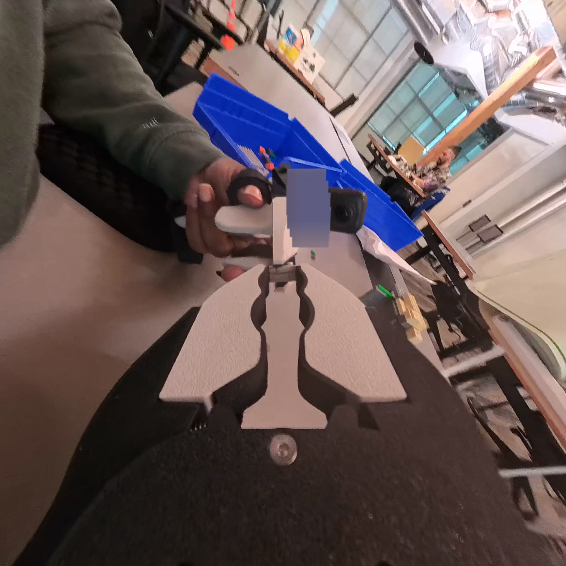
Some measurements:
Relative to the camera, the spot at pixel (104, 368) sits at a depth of 17 centimetres.
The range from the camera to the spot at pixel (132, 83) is 25 centimetres.
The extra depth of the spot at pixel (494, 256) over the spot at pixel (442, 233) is 233 centimetres.
